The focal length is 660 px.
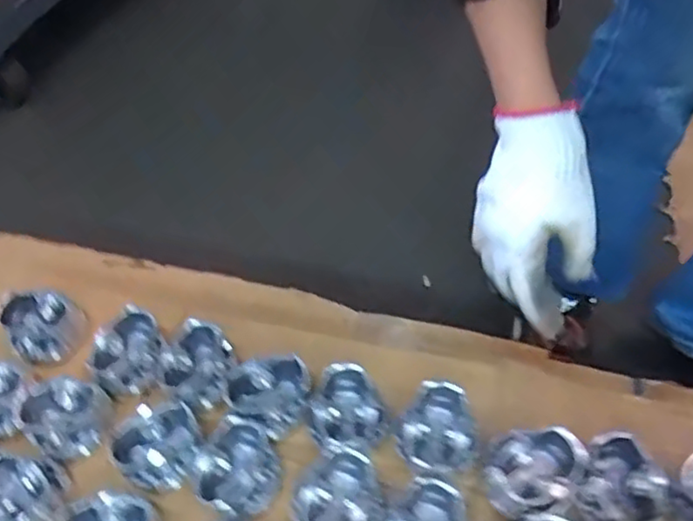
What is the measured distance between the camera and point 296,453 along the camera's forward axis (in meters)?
0.603

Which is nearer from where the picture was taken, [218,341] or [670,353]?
[218,341]

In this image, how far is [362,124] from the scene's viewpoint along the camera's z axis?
5.878ft

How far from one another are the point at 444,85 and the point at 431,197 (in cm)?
31.6

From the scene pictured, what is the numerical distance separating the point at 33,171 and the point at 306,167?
685 mm

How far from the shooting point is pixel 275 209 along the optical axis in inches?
72.35

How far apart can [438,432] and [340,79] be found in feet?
4.248

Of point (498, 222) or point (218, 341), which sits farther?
point (218, 341)

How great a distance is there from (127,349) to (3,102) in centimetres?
82.6

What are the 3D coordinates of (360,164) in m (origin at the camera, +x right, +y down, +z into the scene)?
(0.038, -0.263, 1.819)

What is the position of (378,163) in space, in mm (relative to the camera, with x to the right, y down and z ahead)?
(90, -270, 1855)

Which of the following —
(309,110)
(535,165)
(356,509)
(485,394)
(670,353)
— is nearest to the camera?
(535,165)

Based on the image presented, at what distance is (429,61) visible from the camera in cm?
183.4

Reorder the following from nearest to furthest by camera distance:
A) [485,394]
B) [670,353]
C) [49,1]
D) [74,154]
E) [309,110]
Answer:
[485,394]
[670,353]
[49,1]
[74,154]
[309,110]

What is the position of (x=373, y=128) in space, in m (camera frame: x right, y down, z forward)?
(0.073, -0.358, 1.805)

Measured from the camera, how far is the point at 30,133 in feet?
4.326

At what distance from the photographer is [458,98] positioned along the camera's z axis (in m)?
1.902

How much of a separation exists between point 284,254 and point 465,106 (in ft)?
2.210

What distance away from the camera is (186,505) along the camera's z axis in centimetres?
58.7

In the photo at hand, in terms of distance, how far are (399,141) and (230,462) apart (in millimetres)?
1407

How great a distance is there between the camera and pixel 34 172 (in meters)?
1.367

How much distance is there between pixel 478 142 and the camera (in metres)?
1.958

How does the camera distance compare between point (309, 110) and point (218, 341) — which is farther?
point (309, 110)
